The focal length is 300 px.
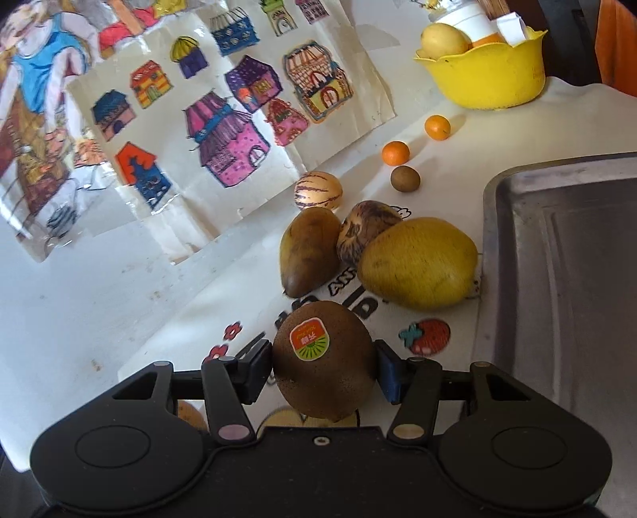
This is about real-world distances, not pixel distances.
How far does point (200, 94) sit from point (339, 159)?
0.658ft

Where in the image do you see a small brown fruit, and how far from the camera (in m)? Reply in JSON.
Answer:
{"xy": [405, 178], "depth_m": 0.270}

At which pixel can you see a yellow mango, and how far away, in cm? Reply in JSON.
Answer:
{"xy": [418, 262], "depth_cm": 15.0}

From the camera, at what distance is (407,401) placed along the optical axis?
0.069 metres

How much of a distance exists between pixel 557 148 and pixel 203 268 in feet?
1.405

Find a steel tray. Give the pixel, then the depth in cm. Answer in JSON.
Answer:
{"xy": [565, 279], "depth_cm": 13.3}

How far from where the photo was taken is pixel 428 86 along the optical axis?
39.8 centimetres

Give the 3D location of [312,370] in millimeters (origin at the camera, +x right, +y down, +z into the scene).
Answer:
(-4, 37, 112)

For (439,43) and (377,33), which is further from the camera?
(377,33)

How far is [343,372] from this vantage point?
11.1 centimetres

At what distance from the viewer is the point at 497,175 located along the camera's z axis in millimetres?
232

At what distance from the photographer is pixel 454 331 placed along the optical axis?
15.9 centimetres

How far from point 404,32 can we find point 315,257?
41.6 centimetres

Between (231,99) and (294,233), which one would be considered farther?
(231,99)

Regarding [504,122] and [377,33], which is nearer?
[504,122]

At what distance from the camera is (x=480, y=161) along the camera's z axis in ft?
0.849

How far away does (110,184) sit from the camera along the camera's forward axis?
26.1 cm

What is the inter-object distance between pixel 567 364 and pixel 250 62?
39.6 cm

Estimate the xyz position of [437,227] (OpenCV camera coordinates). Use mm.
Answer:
(64, -26, 154)

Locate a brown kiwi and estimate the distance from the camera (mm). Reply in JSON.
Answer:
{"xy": [325, 366], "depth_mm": 111}

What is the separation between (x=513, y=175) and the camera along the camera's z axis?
20.0cm
